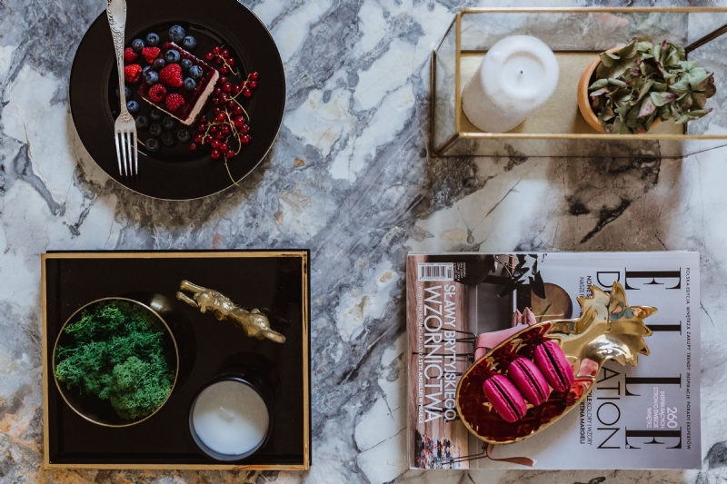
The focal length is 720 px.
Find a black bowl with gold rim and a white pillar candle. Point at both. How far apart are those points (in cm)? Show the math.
Black bowl with gold rim: pixel (169, 351), depth ≈ 67.5 cm
White pillar candle: pixel (510, 83), depth ≈ 61.1 cm
Offset across the image ≈ 38.7 cm
Depth offset = 67.5 − 61.1 = 6.4 cm
Distance = √(offset across the image² + depth offset²) = √(38.7² + 6.4²) = 39.2 cm
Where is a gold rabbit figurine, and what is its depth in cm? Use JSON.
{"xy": [229, 311], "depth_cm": 69.6}
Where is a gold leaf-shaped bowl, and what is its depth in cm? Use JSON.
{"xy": [580, 350], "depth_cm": 69.5}
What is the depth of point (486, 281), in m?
0.705
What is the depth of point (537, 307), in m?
0.703
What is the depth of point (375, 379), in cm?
73.3
